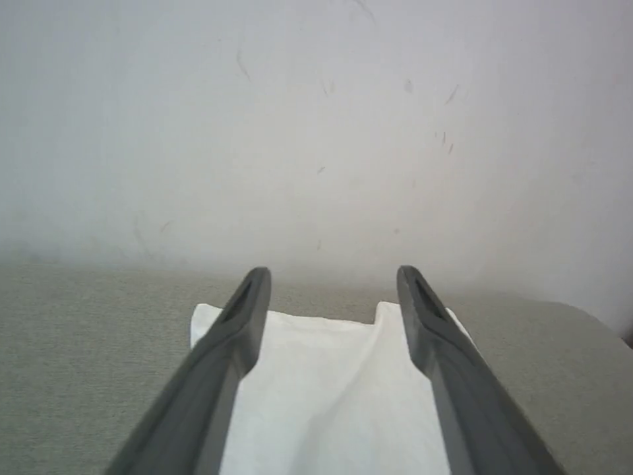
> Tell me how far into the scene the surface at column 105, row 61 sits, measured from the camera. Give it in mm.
~336 mm.
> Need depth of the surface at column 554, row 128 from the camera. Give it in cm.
~44.4 cm.
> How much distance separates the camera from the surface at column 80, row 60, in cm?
~33.3 cm.
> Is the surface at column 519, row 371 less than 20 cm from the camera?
No.
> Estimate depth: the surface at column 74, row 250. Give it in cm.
~47.1 cm.
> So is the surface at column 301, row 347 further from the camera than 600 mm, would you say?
No.
